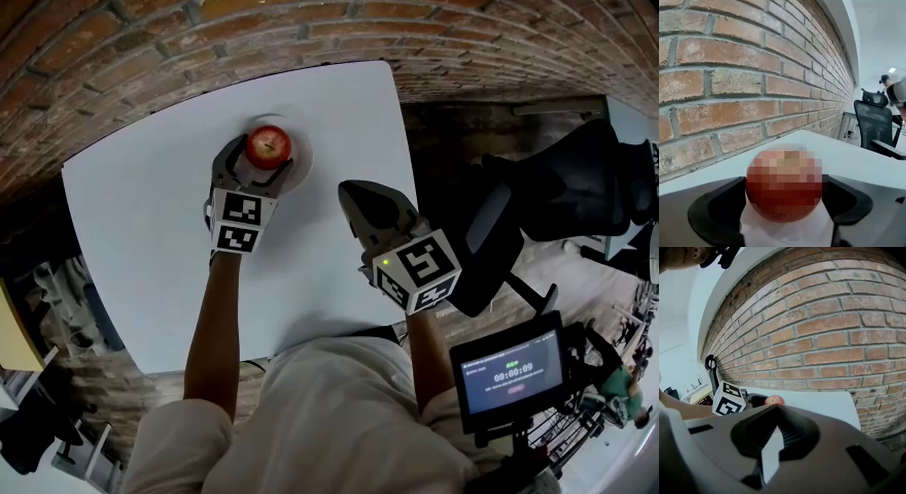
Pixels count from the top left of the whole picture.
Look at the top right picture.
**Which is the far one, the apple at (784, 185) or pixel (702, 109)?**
pixel (702, 109)

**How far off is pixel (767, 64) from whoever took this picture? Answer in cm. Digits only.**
21

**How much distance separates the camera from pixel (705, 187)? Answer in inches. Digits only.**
2

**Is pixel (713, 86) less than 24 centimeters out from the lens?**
Yes

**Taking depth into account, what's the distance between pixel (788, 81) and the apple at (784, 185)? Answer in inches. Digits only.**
11

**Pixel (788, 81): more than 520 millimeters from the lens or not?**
No

